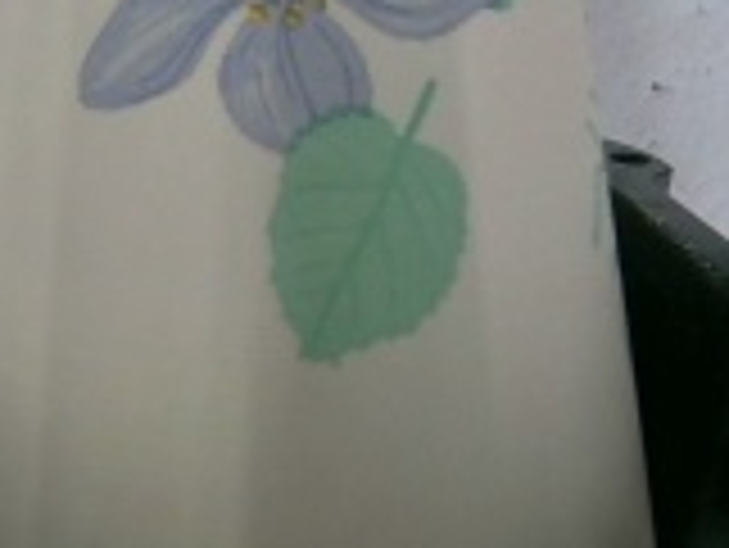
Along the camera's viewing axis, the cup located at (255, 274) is 6.0 centimeters out.
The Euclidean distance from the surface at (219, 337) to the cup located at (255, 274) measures 0.4 centimeters.
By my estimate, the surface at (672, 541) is 9.0 centimeters from the camera.
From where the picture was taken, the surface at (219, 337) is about 6.0 centimeters away.
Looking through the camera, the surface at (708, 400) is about 8.4 centimeters away.
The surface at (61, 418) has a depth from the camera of 6.0 centimeters.
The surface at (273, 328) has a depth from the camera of 6.0 centimeters.
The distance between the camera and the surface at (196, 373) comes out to 6.0 centimeters.
